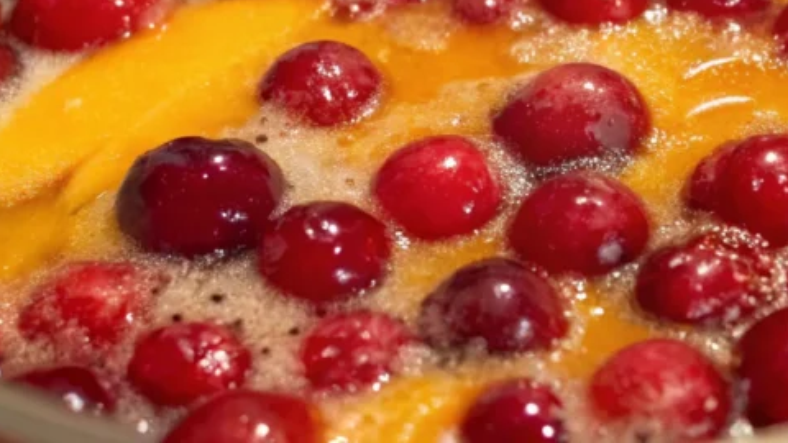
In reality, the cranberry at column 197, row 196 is 1.3 centimeters wide.
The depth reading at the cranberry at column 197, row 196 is 26.1 centimeters.
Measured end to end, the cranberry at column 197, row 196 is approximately 1.8 centimeters.
